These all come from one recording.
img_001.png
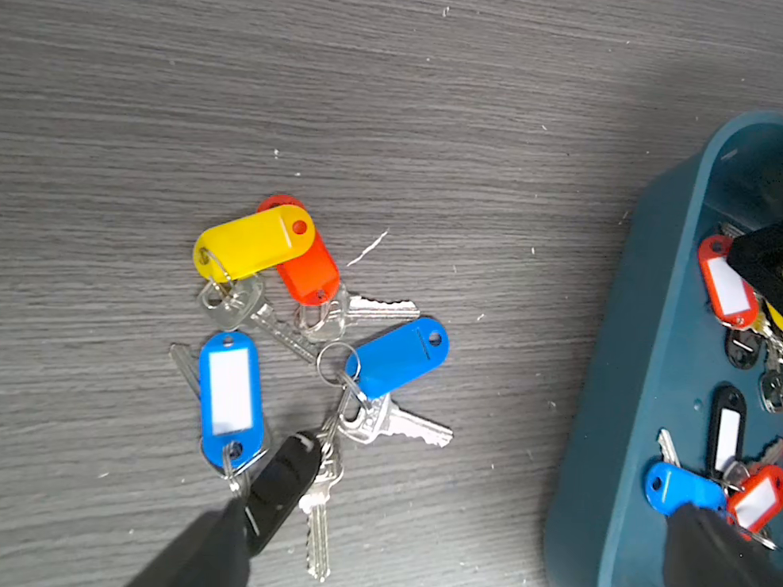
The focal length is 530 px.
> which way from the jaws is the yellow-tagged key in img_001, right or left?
left
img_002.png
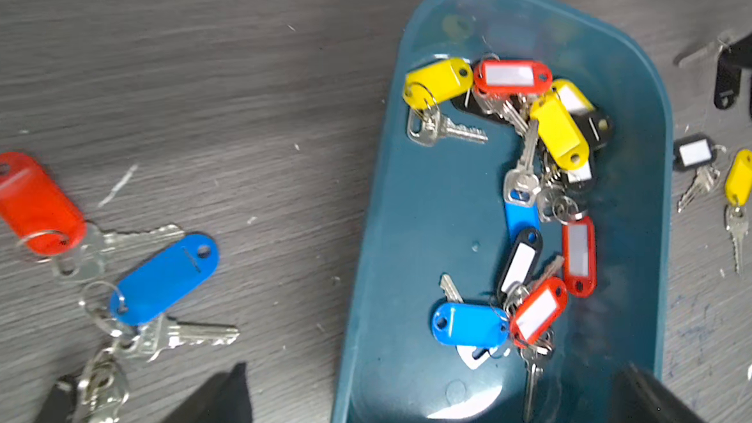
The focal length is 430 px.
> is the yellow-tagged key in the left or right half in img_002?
right
